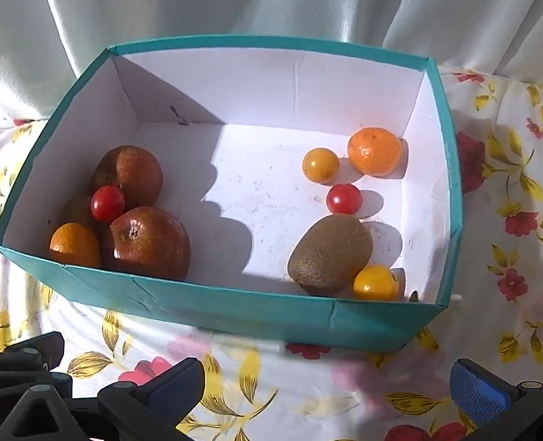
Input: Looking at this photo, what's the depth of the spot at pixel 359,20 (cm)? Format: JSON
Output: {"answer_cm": 35.2}
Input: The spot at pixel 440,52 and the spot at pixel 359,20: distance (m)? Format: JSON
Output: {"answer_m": 0.112}
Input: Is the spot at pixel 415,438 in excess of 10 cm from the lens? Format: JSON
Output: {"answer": true}
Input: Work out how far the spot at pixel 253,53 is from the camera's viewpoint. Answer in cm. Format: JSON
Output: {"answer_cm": 29.6}
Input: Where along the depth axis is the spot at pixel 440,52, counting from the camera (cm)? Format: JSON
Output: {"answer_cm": 38.7}
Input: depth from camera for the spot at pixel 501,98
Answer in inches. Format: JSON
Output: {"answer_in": 14.9}
